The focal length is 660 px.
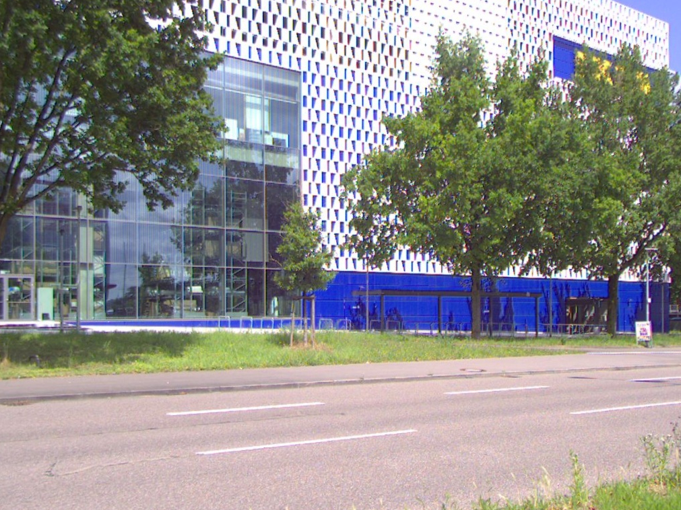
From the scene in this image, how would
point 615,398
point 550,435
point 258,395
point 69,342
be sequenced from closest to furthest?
point 550,435, point 615,398, point 258,395, point 69,342

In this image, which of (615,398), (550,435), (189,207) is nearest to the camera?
(550,435)

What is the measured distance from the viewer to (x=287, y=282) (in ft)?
74.7

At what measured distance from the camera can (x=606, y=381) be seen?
48.3 ft

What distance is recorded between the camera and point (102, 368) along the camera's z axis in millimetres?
16287

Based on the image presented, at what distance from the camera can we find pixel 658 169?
40290mm

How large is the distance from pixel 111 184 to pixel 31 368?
8.77m

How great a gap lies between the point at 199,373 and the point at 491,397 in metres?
7.43

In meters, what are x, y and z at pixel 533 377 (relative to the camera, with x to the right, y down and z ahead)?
(4.71, 2.88, 16.33)

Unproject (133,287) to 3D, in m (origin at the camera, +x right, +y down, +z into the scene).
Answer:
(-11.39, 1.74, 35.92)

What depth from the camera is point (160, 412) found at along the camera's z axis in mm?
9934

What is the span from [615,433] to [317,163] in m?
36.7

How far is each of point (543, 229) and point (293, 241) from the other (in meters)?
14.5

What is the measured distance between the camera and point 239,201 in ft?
163

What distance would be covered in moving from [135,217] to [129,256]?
2.10 metres

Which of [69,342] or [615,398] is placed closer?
[615,398]

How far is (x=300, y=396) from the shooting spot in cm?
1215

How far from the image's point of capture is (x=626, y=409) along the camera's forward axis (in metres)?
9.92

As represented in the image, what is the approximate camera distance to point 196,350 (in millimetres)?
19512

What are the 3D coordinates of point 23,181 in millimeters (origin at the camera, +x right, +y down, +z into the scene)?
(-8523, -1889, 17571)

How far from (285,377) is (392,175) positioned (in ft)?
58.4

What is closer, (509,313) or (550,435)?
(550,435)

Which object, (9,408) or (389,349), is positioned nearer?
(9,408)
